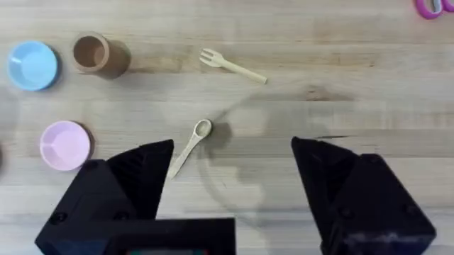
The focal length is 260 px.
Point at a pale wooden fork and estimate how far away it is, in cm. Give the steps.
Location: (231, 66)
Opposite edges: (199, 53), (266, 80)
Span in the image = sqrt((266 - 199)^2 + (80 - 53)^2) = 72 px
Physical span: about 11.6 cm
Distance = focal length * physical span / span in the image = 260 * 11.6 / 72 = 41.9 cm
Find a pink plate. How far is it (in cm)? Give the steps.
Location: (64, 144)
Opposite edges: (39, 145), (93, 145)
Span in the image = 93 - 39 = 54 px
Physical span: about 8.5 cm
Distance = focal length * physical span / span in the image = 260 * 8.5 / 54 = 40.9 cm
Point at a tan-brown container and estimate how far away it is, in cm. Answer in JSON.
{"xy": [93, 54], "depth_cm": 40.4}
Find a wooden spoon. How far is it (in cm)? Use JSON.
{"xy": [189, 147], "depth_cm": 41.5}
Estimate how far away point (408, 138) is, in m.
0.42
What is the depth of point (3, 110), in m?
0.42
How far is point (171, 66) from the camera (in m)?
0.42
